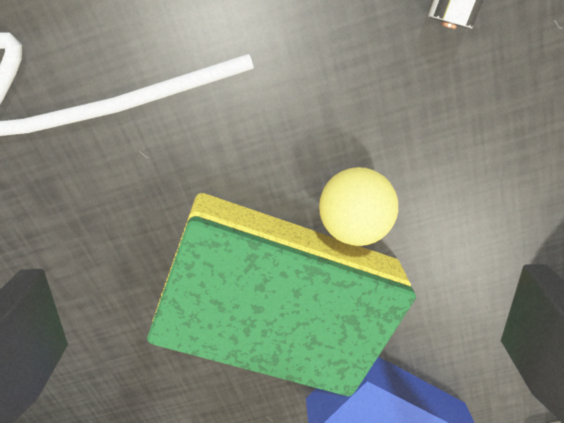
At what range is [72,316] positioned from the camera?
200mm

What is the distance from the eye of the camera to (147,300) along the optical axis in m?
0.197

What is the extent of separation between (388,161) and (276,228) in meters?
0.050

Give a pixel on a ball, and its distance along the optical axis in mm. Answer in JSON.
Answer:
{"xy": [359, 206], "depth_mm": 151}

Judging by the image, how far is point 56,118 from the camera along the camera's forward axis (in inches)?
6.13

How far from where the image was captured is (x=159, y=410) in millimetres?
228

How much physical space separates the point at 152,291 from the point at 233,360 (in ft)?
0.152

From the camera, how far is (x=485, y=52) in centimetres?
15.5

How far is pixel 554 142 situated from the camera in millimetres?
171

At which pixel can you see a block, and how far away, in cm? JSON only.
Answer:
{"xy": [388, 401], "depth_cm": 20.0}

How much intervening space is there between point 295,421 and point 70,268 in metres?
0.136

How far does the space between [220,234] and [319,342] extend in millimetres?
61

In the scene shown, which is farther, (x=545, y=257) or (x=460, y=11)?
(x=545, y=257)

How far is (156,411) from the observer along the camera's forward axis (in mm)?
229

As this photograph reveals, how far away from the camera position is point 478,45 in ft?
0.506

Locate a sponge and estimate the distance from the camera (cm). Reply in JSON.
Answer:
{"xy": [278, 298], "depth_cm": 16.8}

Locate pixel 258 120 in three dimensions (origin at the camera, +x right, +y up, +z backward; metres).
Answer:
(-0.008, 0.033, -0.163)

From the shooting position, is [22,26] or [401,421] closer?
[22,26]

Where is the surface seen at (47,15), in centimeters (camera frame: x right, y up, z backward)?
(-7.5, 6.3, -14.5)
